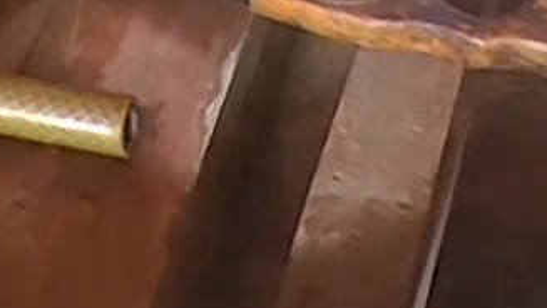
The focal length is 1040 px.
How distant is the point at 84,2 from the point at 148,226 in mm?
166

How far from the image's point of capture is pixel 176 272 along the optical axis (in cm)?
48.2

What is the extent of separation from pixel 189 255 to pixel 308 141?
10.3cm

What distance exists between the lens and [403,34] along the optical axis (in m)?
0.46

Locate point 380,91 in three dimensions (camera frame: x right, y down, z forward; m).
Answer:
(0.048, -0.028, 0.465)

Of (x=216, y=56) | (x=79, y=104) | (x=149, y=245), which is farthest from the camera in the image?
(x=216, y=56)

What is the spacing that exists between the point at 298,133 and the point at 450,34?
12.5 centimetres

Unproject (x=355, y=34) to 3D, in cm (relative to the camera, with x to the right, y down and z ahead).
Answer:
(3.7, -5.4, 46.5)

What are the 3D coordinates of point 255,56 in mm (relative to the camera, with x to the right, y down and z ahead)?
(-10, -51, 541)

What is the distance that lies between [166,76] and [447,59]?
16.1 centimetres

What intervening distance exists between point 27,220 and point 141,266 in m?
0.08

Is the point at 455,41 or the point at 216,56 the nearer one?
the point at 455,41

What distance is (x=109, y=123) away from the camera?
0.44 meters

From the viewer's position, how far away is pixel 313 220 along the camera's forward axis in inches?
16.95

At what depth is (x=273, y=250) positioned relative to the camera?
522mm

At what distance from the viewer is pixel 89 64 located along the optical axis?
57.5 cm

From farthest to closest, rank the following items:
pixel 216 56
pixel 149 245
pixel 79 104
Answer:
pixel 216 56 > pixel 149 245 > pixel 79 104

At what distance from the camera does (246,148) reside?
1.747 feet

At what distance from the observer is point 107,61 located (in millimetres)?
571

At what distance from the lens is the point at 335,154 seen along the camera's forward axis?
0.45 meters

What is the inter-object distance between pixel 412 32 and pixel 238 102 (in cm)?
11.5

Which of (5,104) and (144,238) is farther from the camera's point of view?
(144,238)
